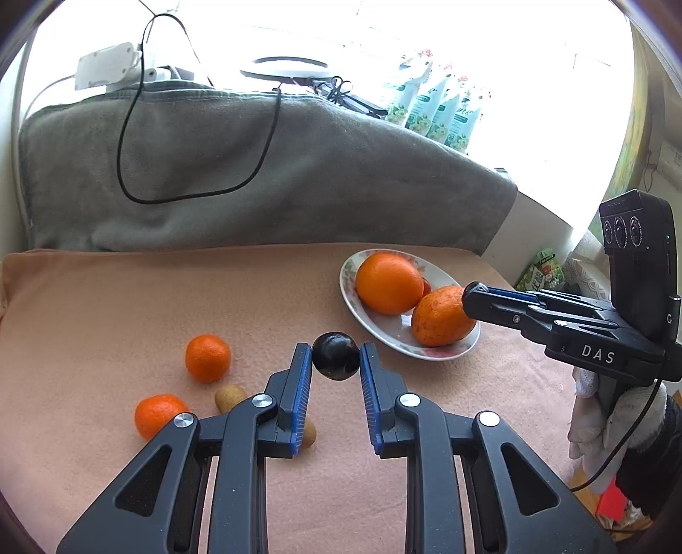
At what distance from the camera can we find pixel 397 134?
11.17 inches

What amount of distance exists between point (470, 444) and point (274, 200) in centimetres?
26.8

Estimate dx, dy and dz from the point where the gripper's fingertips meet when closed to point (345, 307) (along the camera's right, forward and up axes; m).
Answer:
(0.010, 0.157, 0.008)

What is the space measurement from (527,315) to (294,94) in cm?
30.2

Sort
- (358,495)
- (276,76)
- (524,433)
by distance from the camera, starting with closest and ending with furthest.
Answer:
1. (358,495)
2. (524,433)
3. (276,76)

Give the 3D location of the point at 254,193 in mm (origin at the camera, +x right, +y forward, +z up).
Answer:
(-86, 255, 94)

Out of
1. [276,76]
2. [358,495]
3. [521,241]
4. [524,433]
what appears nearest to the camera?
[358,495]

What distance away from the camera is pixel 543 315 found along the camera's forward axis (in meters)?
0.11

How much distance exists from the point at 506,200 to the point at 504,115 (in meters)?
1.24

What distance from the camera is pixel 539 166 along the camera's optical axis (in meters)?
1.39

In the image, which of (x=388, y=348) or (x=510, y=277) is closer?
(x=388, y=348)

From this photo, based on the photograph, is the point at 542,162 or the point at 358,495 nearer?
the point at 358,495

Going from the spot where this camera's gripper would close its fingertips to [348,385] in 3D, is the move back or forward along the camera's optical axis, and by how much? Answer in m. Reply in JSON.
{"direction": "forward", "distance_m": 0.081}

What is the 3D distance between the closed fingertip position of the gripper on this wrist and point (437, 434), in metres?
0.08

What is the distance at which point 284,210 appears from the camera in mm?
279

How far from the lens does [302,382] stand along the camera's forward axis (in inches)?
3.57

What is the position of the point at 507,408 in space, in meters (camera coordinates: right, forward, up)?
(0.186, 0.216, -0.136)

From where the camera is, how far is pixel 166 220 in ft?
0.78

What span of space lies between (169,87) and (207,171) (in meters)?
0.10

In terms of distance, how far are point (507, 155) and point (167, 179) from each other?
182.3cm

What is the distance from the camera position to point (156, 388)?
6.11 inches

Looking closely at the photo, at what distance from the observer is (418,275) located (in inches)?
10.63

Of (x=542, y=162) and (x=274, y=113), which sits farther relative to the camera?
(x=542, y=162)

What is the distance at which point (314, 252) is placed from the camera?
1.118 feet

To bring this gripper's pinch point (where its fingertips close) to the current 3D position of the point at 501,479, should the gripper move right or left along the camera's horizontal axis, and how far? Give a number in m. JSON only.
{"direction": "right", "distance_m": 0.041}

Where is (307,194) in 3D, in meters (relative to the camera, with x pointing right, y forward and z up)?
(-0.032, 0.279, 0.098)

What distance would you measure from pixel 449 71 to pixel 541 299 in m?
0.53
